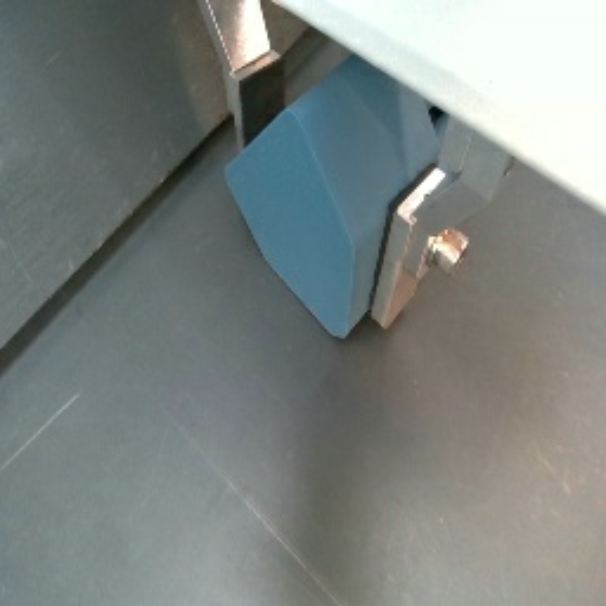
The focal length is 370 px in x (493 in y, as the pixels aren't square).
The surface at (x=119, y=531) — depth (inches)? 4.6 in
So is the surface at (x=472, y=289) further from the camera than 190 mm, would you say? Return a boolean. false
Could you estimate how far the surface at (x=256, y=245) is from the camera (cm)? 15.9 cm
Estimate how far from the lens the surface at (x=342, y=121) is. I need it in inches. 4.4 in
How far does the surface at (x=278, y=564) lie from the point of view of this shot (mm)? 112 mm
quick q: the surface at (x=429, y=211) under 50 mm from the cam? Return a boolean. false
